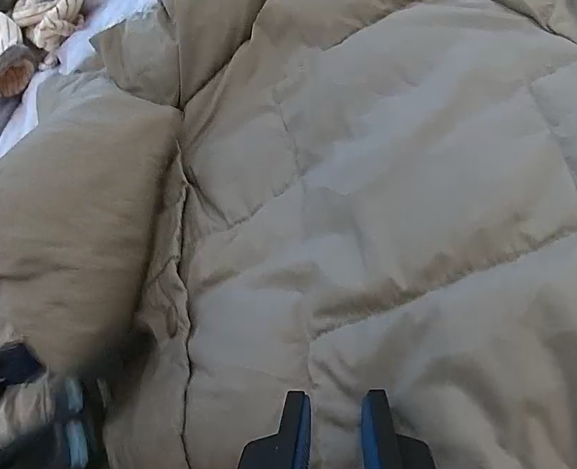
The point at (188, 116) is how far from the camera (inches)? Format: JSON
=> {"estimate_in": 9.4}
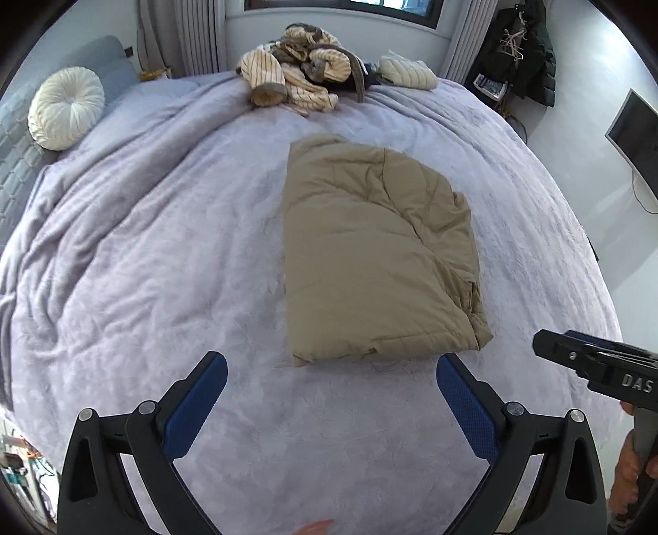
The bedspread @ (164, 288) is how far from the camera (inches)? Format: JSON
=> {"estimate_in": 14.2}
